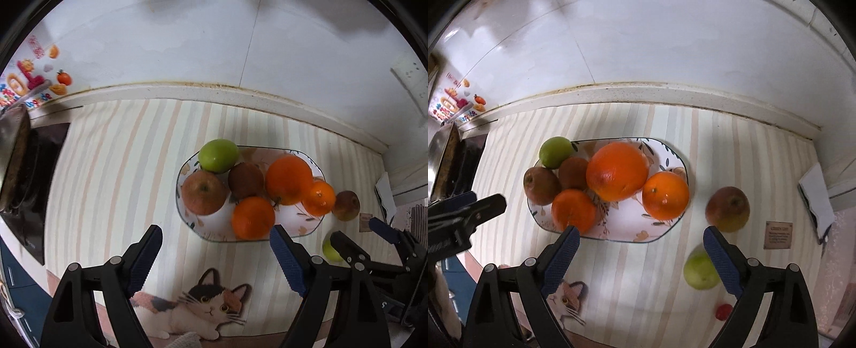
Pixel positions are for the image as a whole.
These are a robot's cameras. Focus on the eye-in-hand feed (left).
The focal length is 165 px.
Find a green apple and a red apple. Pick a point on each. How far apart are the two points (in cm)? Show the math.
Green apple: pixel (219, 155), depth ≈ 23.2 cm
Red apple: pixel (204, 193), depth ≈ 21.0 cm
Offset in the image plane ≈ 5.6 cm
Depth offset = 23.2 - 21.0 = 2.2 cm
Total distance = sqrt(offset in the image plane^2 + depth offset^2) = sqrt(5.6^2 + 2.2^2) = 6.0 cm
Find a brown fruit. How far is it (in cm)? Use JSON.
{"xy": [245, 180], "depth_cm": 23.3}
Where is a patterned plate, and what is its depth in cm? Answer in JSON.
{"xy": [299, 228], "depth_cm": 25.7}
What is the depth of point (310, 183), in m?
0.23
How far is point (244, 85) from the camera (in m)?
0.29
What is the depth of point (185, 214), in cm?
24.5
